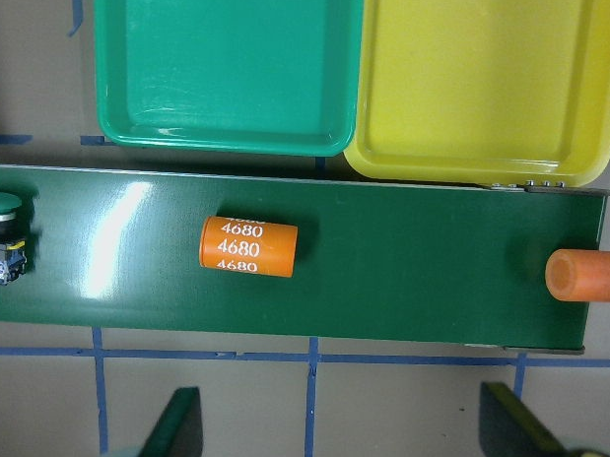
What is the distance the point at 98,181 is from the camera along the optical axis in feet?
1.366

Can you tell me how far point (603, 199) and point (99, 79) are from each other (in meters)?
0.485

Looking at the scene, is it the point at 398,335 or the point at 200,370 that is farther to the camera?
the point at 200,370

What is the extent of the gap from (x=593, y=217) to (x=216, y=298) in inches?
14.07

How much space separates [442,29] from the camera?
450 mm

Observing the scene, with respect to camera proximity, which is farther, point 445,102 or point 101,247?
point 445,102

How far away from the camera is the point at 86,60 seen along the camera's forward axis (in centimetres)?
45.8

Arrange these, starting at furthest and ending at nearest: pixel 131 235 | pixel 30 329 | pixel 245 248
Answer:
pixel 30 329 > pixel 131 235 > pixel 245 248

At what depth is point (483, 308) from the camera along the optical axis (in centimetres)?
43.4

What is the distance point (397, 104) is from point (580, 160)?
0.631ft

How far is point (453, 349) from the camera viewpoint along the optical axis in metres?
0.516

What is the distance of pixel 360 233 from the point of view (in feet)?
1.387

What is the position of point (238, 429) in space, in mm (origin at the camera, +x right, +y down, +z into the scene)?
(-78, 238, 539)

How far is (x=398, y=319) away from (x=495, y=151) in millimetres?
202

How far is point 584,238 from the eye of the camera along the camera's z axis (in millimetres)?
422

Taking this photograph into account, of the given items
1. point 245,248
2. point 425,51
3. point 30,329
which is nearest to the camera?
point 245,248

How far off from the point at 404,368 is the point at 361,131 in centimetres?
27.1

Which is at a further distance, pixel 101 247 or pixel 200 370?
pixel 200 370

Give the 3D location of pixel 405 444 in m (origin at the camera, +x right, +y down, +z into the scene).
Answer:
(0.119, 0.257, 0.542)

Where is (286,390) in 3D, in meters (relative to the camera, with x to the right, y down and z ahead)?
(-0.022, 0.187, 0.528)

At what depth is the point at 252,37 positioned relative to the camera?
0.450m

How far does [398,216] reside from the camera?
1.375ft

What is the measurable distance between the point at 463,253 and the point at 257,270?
19.0cm
